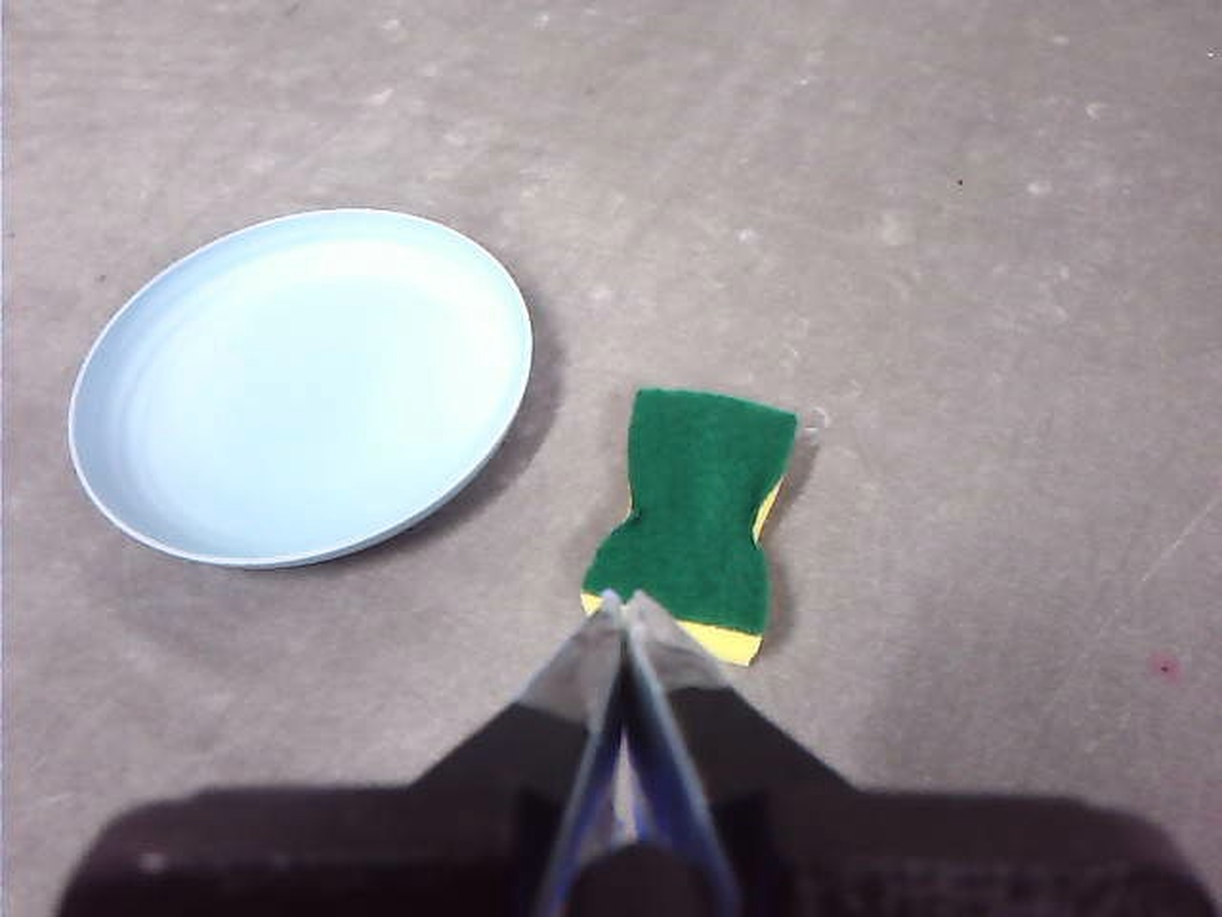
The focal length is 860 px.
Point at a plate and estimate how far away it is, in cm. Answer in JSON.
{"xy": [312, 381], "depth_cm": 39.9}
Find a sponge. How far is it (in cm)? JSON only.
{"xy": [707, 453], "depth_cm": 33.6}
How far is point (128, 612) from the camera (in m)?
0.347
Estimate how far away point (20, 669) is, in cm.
33.5
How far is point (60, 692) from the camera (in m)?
0.329
